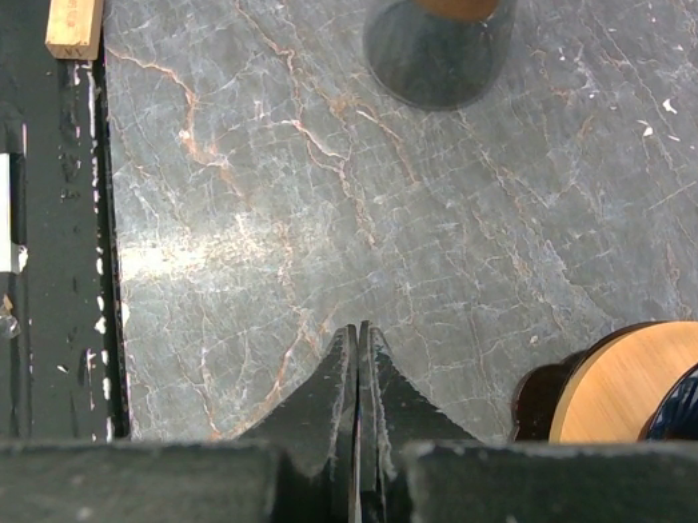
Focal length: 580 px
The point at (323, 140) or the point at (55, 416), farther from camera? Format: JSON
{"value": "point at (323, 140)"}
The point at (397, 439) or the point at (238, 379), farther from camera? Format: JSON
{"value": "point at (238, 379)"}
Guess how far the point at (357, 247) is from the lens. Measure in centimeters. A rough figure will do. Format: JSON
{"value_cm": 33}
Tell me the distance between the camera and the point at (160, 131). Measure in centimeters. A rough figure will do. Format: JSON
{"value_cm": 34}
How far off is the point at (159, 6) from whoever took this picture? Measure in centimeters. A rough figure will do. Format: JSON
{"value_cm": 36}
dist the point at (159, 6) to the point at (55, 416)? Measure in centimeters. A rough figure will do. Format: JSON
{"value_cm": 25}
